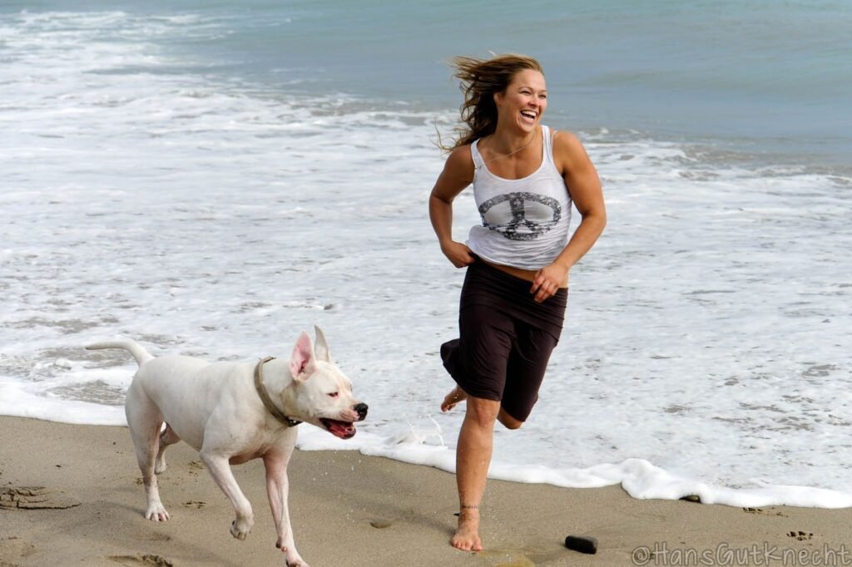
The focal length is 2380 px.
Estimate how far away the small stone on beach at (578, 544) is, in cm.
903.1
